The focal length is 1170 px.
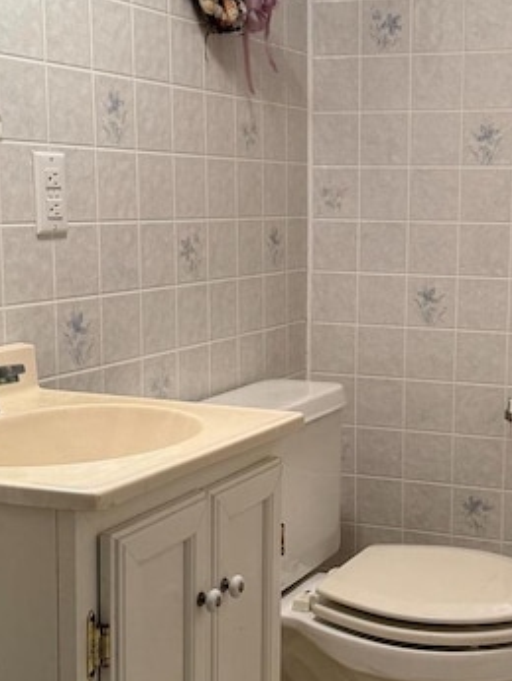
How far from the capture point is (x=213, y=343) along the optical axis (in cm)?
243

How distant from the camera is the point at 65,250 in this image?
1.98 m

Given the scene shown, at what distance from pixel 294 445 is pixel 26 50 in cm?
91

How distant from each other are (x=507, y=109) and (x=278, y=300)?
67cm

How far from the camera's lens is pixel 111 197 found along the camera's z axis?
2.09 meters

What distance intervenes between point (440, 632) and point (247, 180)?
1057 millimetres

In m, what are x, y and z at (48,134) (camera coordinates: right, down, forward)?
(-0.33, -0.33, 1.93)

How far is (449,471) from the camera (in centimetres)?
275

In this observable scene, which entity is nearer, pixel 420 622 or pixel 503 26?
pixel 420 622

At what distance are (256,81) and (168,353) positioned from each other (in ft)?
2.23

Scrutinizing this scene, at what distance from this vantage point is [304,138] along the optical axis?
280 centimetres

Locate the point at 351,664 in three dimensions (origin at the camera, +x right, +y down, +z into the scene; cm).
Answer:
(17, 58, 207)

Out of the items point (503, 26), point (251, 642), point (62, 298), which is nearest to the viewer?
point (251, 642)

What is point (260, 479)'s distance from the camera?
5.31 feet

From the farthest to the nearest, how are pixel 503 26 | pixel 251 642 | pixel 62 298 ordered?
pixel 503 26 > pixel 62 298 > pixel 251 642

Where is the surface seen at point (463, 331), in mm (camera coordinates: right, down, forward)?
(486, -20, 2709)

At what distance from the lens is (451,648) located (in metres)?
1.99

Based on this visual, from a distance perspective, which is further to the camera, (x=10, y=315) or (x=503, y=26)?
(x=503, y=26)

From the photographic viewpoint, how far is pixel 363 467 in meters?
2.85

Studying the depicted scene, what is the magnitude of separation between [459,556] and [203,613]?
3.12ft

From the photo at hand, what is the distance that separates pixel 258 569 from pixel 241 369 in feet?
3.10

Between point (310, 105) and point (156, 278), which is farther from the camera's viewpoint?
point (310, 105)

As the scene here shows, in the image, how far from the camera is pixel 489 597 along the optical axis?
2.08 metres
